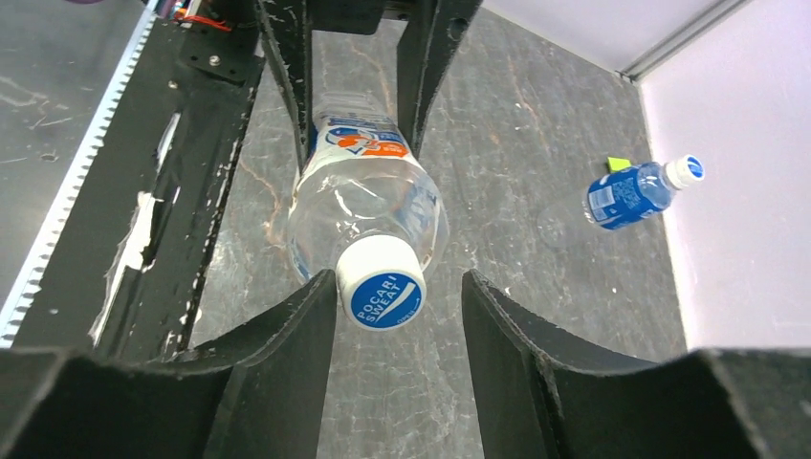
Question: If someone behind the camera can't find the blue-and-white cap at 683,169, should I say check to the right or left of the bottle at 367,224?
Answer: right

Question: If this photo were flipped vertically, which side of the blue-and-white cap at 683,169 would the bottle at 367,224 appear on, left or right?
Answer: left

Question: Under the rule 'ignore the blue-and-white cap at 683,169 unless it is the farther of it and the bottle at 367,224 from the lens', is the blue-and-white cap at 683,169 ignored?
Answer: no

Question: If the only one of the bottle at 367,224 and the blue-and-white cap at 683,169 left unmoved is the one nearest the lens, is the blue-and-white cap at 683,169 left unmoved?
Answer: no

